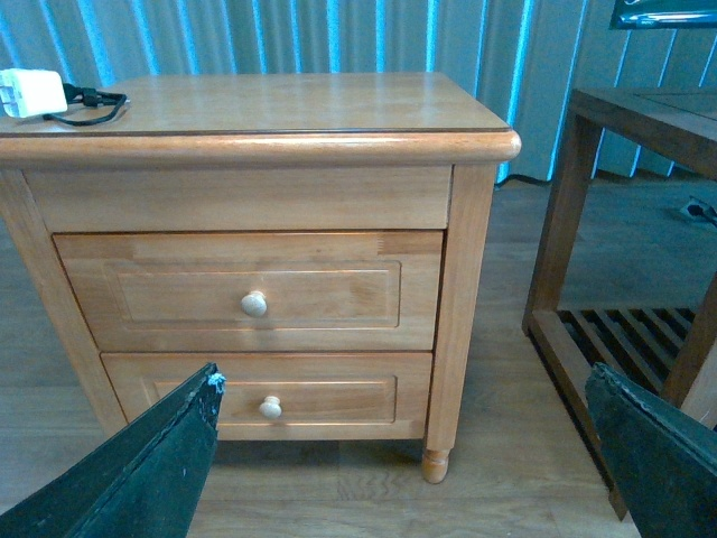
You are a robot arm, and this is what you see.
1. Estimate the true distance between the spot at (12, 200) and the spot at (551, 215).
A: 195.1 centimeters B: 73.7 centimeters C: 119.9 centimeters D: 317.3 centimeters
B: 73.7 centimeters
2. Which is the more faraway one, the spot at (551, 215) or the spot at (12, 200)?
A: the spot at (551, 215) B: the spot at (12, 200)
A: the spot at (551, 215)
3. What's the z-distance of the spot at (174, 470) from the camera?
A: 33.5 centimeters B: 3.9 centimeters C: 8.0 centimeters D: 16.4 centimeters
C: 8.0 centimeters
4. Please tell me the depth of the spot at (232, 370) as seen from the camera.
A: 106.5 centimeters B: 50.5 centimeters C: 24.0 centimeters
B: 50.5 centimeters
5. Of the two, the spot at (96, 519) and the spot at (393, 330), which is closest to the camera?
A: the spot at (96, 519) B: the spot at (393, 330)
A: the spot at (96, 519)
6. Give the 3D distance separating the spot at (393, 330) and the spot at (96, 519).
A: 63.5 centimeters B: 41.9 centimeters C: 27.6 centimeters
B: 41.9 centimeters
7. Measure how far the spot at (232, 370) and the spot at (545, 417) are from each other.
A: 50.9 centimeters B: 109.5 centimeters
A: 50.9 centimeters
